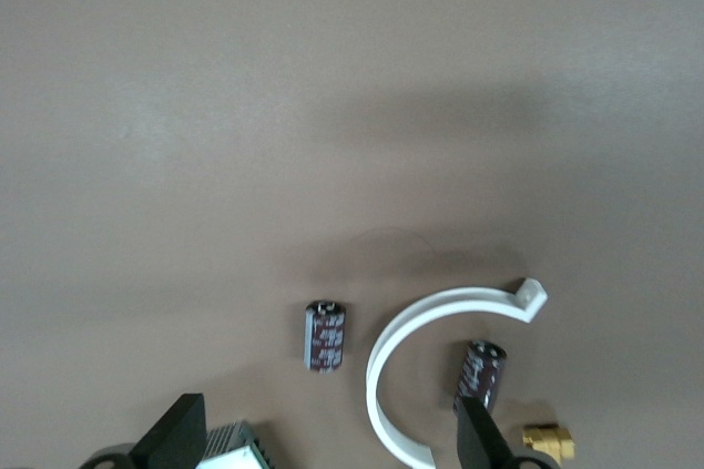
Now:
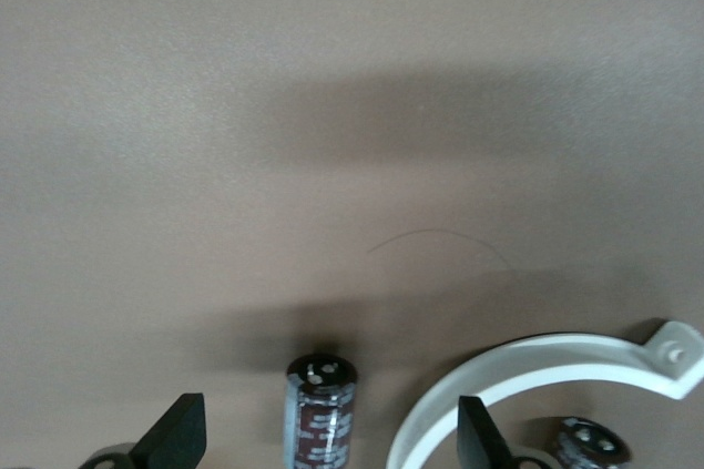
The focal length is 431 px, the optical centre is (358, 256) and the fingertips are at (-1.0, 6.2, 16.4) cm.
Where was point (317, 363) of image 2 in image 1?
[323, 304]
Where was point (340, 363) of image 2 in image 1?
[336, 304]
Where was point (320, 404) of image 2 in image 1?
[325, 324]
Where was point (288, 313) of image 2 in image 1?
[306, 276]
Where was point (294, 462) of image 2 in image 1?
[310, 359]
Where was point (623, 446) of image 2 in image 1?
[502, 352]
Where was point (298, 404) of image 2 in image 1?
[313, 323]
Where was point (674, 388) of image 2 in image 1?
[525, 315]
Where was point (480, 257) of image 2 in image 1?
[415, 243]
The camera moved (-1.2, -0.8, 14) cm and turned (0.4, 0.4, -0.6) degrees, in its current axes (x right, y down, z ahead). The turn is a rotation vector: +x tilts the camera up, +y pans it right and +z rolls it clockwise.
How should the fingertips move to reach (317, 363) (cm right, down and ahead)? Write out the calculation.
Match in image 1: (323, 304)
Lens distortion: small
Without the rotation = (323, 304) rotated by (-0.4, -0.4, 0.6) degrees = (319, 307)
Disparity in y = 307 − 363 = -56 px
Pixels from centre = 307 − 256 = 51 px
Depth = (focal length × move down − pixels from centre × move ahead) ÷ disparity = (431 × (-0.8) − 51 × 14) ÷ (-56) = (-344.8 − 714) ÷ (-56) = -1058.8 ÷ (-56) = 18.9 cm
Right of the camera = (x − centre x) × depth ÷ focal length = (317 − 358) × 18.9 ÷ 431 = -1.8 cm
Down from the camera = (y − centre y) × depth ÷ focal length = (363 − 256) × 18.9 ÷ 431 = 4.7 cm
From the fingertips = (right, down, depth) − fingertips = (-1.8, 4.7, 18.9) − (-1.0, 6.2, 16.4) = (-0.8, -1.5, 2.5) cm
Is that point where the fingertips would close? no
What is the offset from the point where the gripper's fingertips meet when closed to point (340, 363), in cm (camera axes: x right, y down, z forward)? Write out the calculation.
Match in image 1: (336, 304)
Lens distortion: small
Without the rotation = (336, 304) rotated by (-0.4, -0.4, 0.6) degrees = (332, 307)
Disparity in y = 307 − 363 = -56 px
Pixels from centre = 307 − 256 = 51 px
Depth = (focal length × move down − pixels from centre × move ahead) ÷ disparity = (431 × (-0.8) − 51 × 14) ÷ (-56) = (-344.8 − 714) ÷ (-56) = -1058.8 ÷ (-56) = 18.9 cm
Right of the camera = (x − centre x) × depth ÷ focal length = (340 − 358) × 18.9 ÷ 431 = -0.8 cm
Down from the camera = (y − centre y) × depth ÷ focal length = (363 − 256) × 18.9 ÷ 431 = 4.7 cm
From the fingertips = (right, down, depth) − fingertips = (-0.8, 4.7, 18.9) − (-1.0, 6.2, 16.4) = (0.2, -1.5, 2.5) cm
Is that point where the fingertips would close? no
